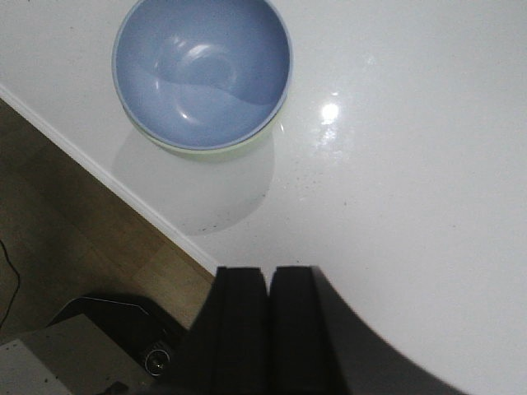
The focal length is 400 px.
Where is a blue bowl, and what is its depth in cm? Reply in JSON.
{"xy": [202, 66], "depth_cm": 36.3}
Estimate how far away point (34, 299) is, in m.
1.003
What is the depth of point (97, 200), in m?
1.093
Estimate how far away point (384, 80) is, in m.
0.388
